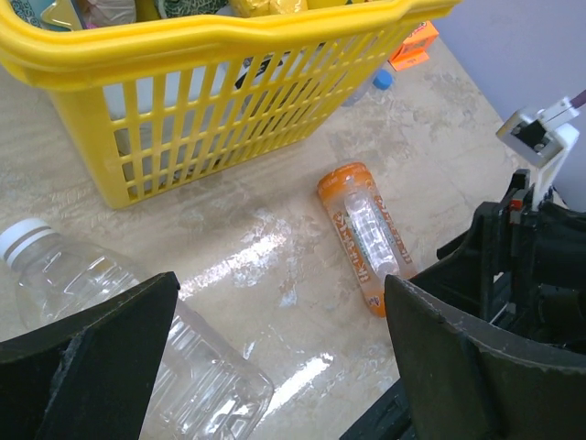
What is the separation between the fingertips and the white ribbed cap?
22.7 centimetres
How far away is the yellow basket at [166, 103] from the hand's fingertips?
13.9 centimetres
